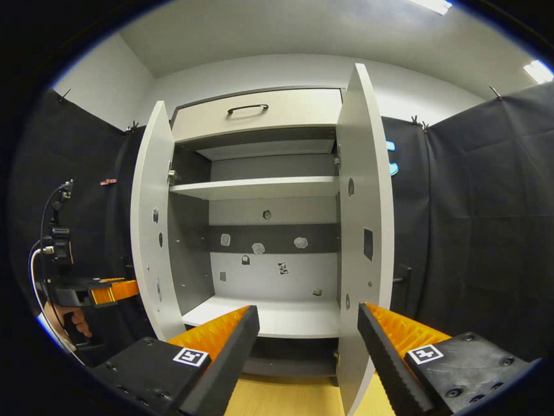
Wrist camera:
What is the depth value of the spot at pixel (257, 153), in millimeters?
678 millimeters
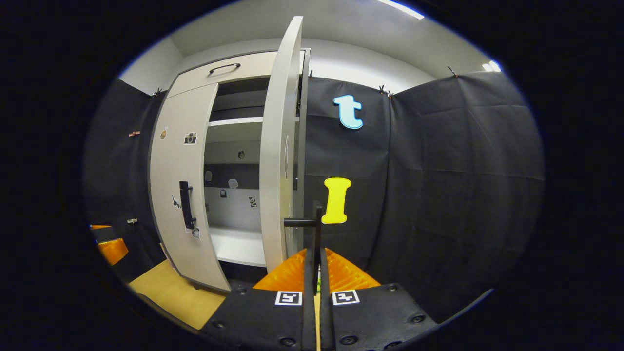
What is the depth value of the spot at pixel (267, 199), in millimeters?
103 millimeters
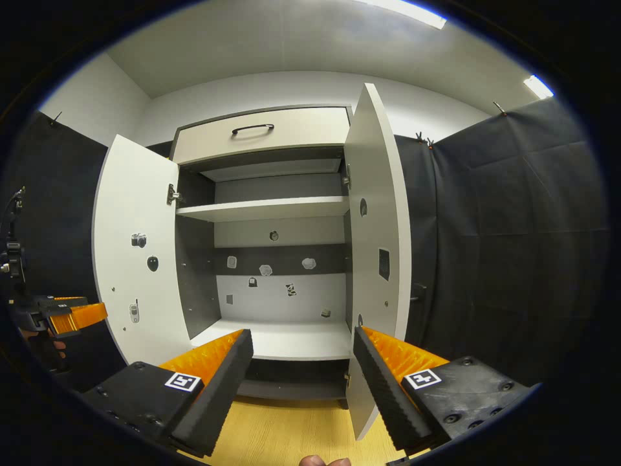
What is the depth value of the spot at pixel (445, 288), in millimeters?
836 millimeters
